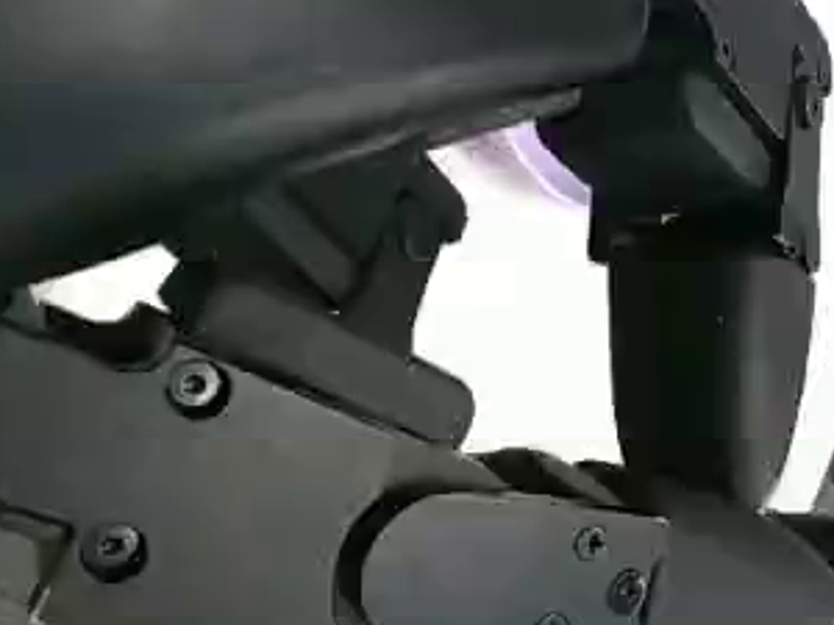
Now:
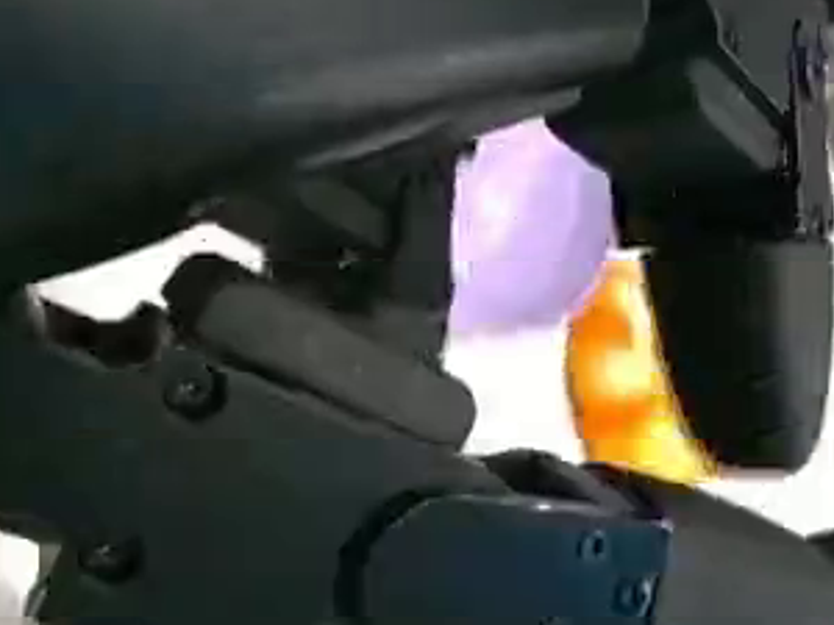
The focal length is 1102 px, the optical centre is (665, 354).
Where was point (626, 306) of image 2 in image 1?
hidden
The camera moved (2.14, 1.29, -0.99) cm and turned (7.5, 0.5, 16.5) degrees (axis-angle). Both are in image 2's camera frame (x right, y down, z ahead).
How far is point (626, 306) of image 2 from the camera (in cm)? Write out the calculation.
Match in image 1: hidden, so can't triangulate
Estimated depth ≈ 44.3 cm
